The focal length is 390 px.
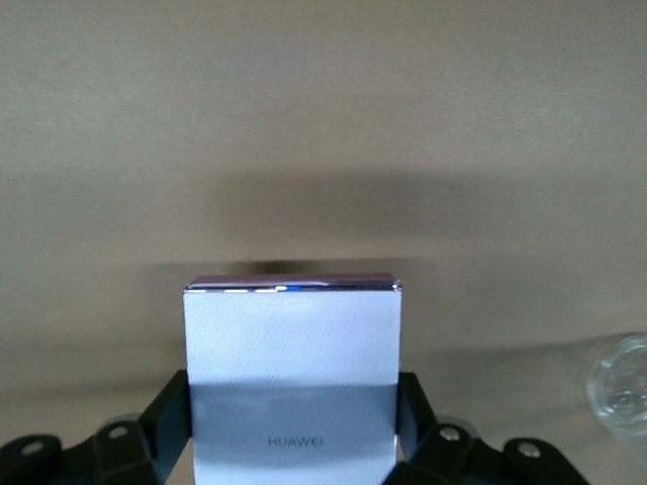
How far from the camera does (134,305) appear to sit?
0.18 m

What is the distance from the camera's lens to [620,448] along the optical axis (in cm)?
23.2

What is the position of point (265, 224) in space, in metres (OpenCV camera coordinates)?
(-0.028, -0.009, 0.178)

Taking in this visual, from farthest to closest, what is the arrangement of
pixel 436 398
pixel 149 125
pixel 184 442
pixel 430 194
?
1. pixel 436 398
2. pixel 430 194
3. pixel 149 125
4. pixel 184 442

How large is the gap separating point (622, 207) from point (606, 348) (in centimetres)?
7.9

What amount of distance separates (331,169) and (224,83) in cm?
5.8

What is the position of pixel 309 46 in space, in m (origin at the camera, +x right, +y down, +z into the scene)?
(-0.007, -0.084, 0.165)

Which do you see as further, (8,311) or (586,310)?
(586,310)

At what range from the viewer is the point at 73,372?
181 mm

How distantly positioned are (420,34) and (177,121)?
11.1 cm

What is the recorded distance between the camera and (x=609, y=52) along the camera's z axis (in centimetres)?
18.1

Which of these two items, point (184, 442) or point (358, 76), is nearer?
point (184, 442)

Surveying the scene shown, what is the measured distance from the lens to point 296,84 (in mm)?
167

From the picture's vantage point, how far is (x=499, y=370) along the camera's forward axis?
0.21 m

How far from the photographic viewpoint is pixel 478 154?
18.3 cm

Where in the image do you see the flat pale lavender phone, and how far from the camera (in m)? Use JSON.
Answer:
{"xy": [293, 375], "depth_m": 0.131}

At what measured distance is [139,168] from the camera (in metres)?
0.17

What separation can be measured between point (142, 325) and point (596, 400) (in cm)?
25.0
